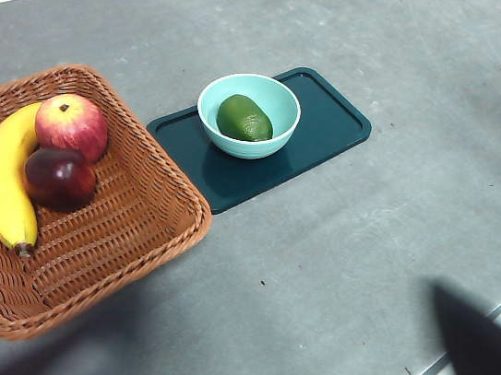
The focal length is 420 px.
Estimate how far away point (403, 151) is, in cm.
55.6
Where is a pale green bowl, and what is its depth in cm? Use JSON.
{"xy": [277, 103], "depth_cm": 52.8}
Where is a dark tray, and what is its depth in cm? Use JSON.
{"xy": [332, 125], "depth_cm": 57.0}
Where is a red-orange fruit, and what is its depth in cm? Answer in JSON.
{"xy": [71, 127], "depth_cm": 42.9}
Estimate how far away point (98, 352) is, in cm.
9.0
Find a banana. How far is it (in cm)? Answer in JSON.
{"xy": [8, 190], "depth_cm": 40.4}
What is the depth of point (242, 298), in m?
0.413
